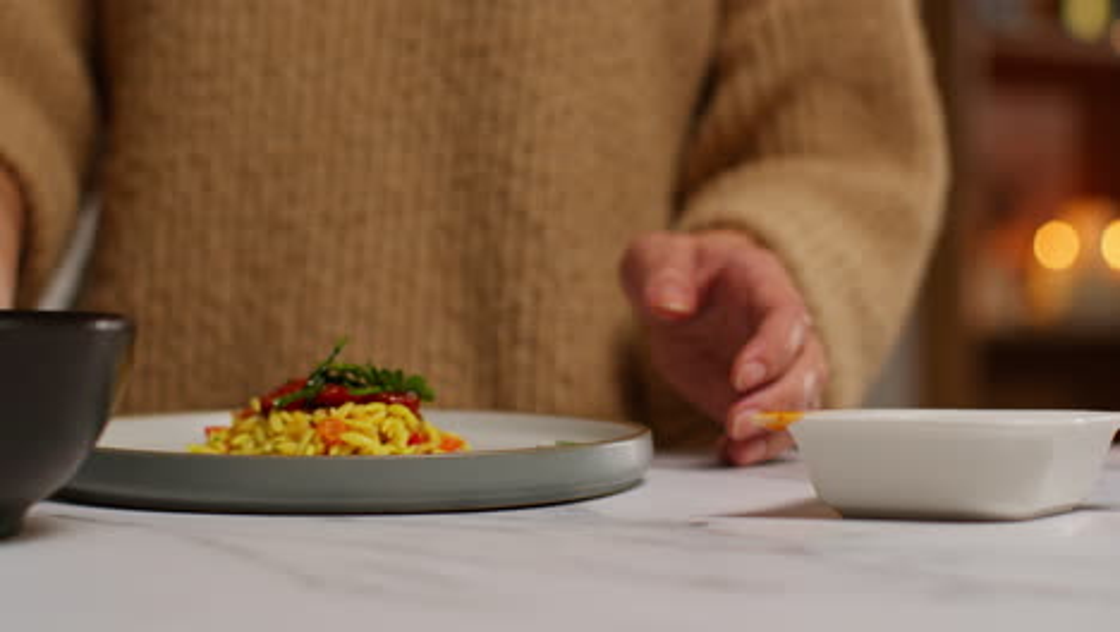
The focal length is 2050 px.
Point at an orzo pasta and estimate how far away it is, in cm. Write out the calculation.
Position in the image: (336, 417)
Endpoints: (190, 446), (460, 436)
Span in the image = √((460 - 190)² + (446 - 436)²) = 270 px
Physical span ≈ 12.6 cm
Distance = focal length · physical span / span in the image = 2050 · 12.6 / 270 = 95.7 cm
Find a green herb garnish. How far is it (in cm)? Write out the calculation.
Position in the image: (355, 381)
Endpoints: (274, 400), (427, 381)
Span in the image = √((427 - 274)² + (400 - 381)²) = 154 px
Physical span ≈ 7.4 cm
Distance = focal length · physical span / span in the image = 2050 · 7.4 / 154 = 98.5 cm
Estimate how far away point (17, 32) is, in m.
1.36
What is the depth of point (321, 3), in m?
1.42
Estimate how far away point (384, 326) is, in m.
1.41
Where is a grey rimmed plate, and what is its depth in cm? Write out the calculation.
Position in the image: (364, 482)
Endpoints: (63, 491), (647, 463)
Span in the image = √((647 - 63)² + (491 - 463)²) = 585 px
Physical span ≈ 25.1 cm
Distance = focal length · physical span / span in the image = 2050 · 25.1 / 585 = 88.0 cm
